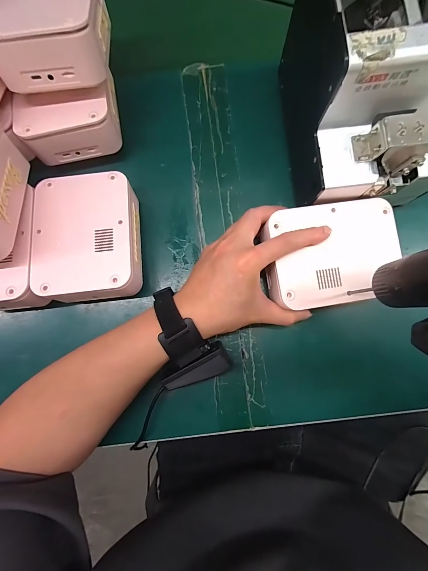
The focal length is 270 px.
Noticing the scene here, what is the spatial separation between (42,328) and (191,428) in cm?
20.9

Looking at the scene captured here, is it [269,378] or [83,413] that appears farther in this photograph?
[269,378]

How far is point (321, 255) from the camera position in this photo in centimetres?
26.1

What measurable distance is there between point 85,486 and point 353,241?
3.719ft

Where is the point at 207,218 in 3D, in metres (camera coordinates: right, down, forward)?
(-0.008, -0.081, 0.324)

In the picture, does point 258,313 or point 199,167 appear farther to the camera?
point 199,167

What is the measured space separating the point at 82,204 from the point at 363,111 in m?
0.277

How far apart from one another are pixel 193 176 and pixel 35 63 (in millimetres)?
172

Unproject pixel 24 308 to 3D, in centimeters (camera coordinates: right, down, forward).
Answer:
(-20.1, 2.4, 28.6)

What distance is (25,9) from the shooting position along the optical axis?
232 millimetres

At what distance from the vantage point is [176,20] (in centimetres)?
36.3

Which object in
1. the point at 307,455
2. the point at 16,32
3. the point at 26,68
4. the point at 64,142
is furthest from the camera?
the point at 307,455

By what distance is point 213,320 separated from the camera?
247 millimetres

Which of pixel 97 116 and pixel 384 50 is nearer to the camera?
pixel 384 50

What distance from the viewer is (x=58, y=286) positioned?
0.854 feet

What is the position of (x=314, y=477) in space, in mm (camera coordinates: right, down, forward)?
(148, 282, 396)

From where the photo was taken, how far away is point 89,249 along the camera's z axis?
0.263m

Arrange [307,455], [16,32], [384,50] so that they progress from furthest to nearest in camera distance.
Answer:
[307,455]
[16,32]
[384,50]

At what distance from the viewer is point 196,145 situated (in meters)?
0.331

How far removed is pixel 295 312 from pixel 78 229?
0.233 m

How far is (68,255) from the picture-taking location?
0.266 meters

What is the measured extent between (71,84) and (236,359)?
322mm

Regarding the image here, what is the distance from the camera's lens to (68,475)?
257mm
